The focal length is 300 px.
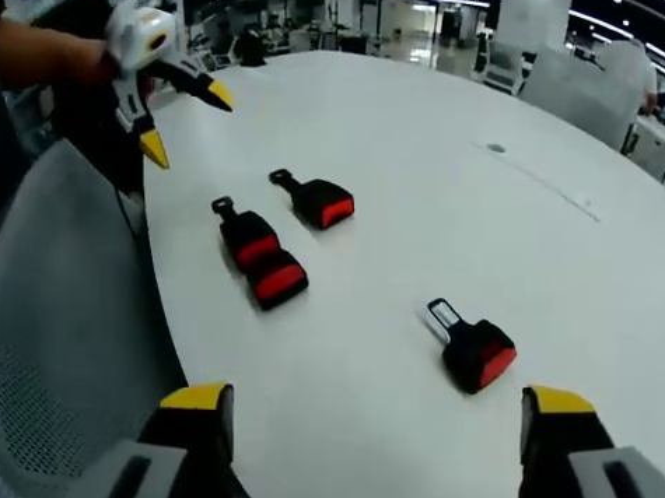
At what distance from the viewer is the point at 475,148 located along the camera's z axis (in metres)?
0.50

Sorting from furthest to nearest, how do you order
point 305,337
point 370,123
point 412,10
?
point 412,10 > point 370,123 > point 305,337

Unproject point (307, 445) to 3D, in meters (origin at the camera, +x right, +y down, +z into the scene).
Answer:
(-0.022, 0.141, 0.180)

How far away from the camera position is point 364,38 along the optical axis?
4404 millimetres

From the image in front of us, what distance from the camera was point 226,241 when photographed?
30.6cm

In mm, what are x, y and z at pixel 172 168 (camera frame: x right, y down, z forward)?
(-311, -155, 499)

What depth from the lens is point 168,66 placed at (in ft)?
0.81

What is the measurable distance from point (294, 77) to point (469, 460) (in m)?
1.21

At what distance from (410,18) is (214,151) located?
5668 millimetres

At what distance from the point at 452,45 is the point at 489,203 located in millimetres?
5576

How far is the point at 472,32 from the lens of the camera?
12.488 feet

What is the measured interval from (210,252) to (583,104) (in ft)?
4.00

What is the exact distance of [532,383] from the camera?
0.631 ft

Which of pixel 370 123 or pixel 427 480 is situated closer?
pixel 427 480

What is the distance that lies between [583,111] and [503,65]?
2212mm

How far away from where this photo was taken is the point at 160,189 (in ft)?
1.47

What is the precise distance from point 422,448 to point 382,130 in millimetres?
548

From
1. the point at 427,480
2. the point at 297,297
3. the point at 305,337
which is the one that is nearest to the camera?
the point at 427,480

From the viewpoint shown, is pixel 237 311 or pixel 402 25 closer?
pixel 237 311

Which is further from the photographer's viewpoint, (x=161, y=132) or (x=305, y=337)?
(x=161, y=132)

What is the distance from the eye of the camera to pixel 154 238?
35.5 centimetres

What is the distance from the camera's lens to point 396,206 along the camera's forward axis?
0.37 meters

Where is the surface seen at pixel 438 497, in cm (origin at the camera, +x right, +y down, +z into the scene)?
(6.9, 17.3, 14.2)
